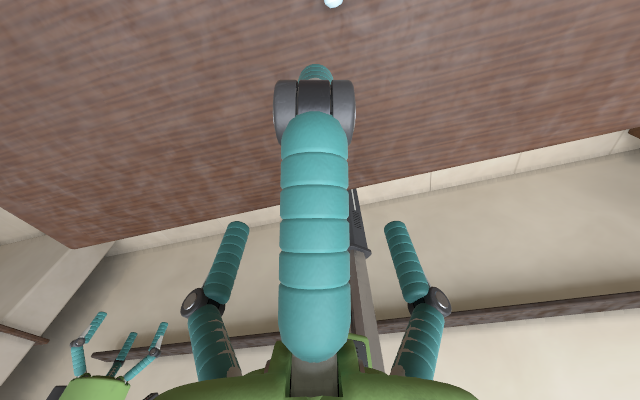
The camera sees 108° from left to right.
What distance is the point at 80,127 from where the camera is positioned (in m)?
0.590

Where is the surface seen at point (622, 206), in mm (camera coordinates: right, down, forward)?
(1760, 38, 1360)

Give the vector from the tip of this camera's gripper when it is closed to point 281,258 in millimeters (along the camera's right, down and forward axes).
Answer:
(-5, 15, -90)

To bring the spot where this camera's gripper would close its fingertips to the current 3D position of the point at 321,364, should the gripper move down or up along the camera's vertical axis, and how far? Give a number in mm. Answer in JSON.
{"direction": "down", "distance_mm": 33}

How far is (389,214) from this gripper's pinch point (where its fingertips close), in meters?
1.751

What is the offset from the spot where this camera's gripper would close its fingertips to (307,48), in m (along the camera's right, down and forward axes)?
(-0.024, -0.306, 0.346)

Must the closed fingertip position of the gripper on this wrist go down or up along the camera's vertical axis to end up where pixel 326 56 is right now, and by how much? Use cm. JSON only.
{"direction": "up", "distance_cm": 29.6}

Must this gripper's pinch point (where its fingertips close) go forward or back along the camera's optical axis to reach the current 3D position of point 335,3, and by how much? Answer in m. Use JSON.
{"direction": "forward", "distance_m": 0.274}

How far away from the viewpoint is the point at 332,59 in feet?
1.616

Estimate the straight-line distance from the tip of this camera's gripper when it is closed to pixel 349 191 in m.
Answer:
1.022

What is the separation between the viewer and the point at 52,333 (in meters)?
1.874

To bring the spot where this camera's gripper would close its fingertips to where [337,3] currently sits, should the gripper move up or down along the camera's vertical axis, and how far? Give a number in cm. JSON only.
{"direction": "up", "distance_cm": 33.9}

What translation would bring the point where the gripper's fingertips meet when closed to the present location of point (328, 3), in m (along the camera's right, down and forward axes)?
(0.017, -0.339, 0.276)

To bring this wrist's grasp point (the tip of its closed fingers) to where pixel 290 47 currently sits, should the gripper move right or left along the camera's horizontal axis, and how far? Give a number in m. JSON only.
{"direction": "left", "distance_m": 0.058}

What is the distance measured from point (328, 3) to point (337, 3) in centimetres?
1.6

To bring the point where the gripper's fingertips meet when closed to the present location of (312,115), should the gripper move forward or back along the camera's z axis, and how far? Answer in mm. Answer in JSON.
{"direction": "back", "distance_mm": 89}

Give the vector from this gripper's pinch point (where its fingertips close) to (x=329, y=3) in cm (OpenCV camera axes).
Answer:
(1.8, -33.8, 27.5)

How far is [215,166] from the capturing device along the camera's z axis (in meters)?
0.672
